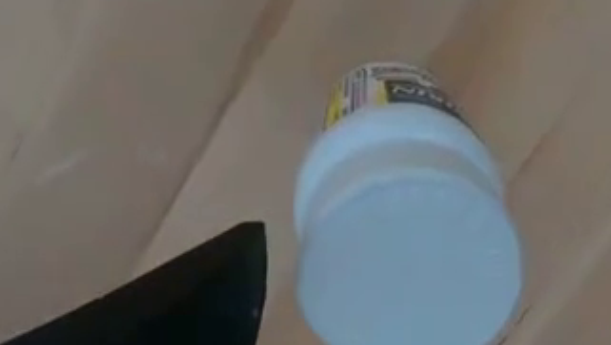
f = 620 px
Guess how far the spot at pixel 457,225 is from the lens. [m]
Its depth is about 0.114 meters.

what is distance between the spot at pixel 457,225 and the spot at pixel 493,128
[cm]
Best guess: 9.6 centimeters.

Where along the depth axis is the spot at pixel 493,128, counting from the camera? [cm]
20.0 centimeters.

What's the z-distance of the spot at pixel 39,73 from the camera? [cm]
The depth is 20.5 centimeters.

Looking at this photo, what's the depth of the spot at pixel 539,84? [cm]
19.3 centimeters from the camera.

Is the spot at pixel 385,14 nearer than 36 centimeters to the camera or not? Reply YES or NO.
YES

